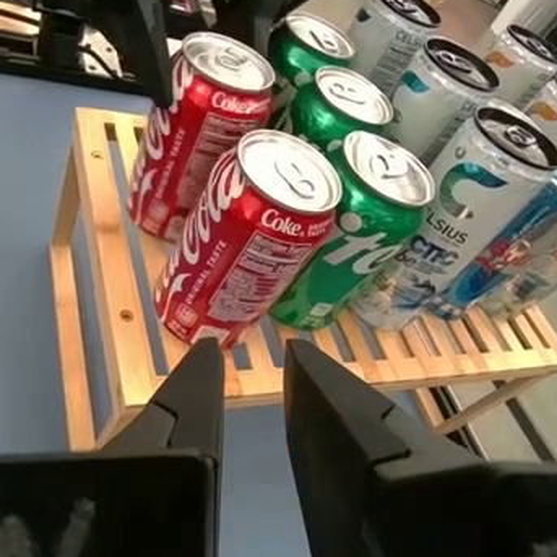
Tell me which way, left or right, the TCP should go for the green Sprite can near 340,106.
right

From the tips of the fingers, how far forward along the approach axis is the placed red can near 260,221? In centimeters, please.
13.0 cm

The green Sprite can near 340,106 — how far ahead of the fingertips along the approach axis? In centimeters, please.
22.7 cm

